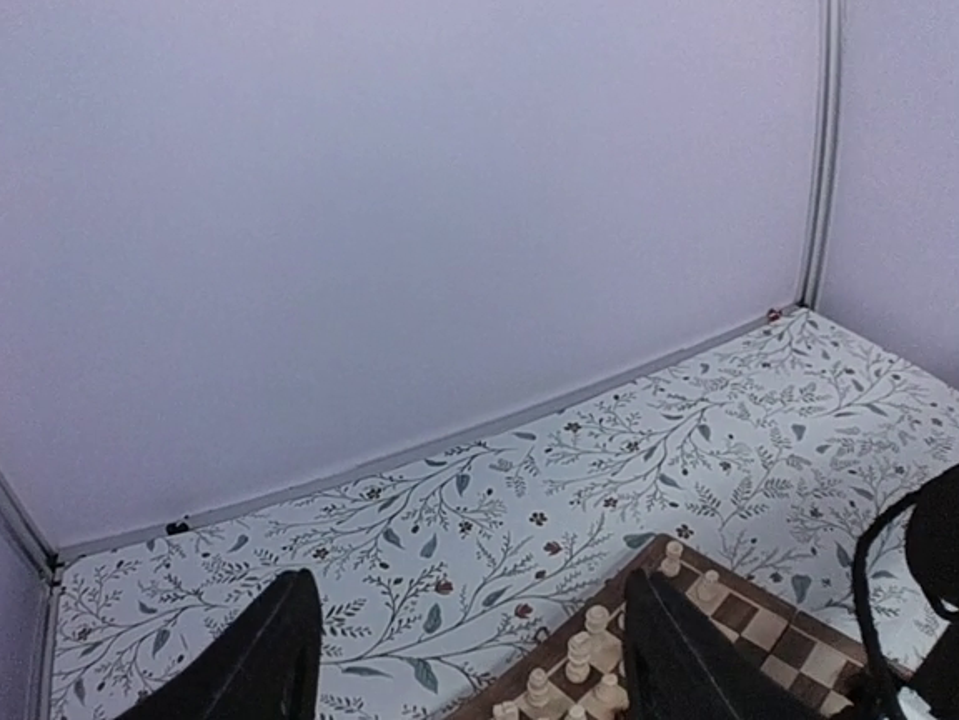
Estimate the distance between the camera and the board located at (804, 654).
(1) 0.323 meters
(2) 0.798 meters
(3) 0.508 meters
=> (1)
how far left right up down to get on the board located at (804, 654)
(1) right by 0.251 meters, up by 0.284 meters
(2) left by 0.251 meters, up by 0.284 meters
(3) right by 0.251 meters, down by 0.284 meters
(4) left by 0.251 meters, down by 0.284 meters
=> (3)
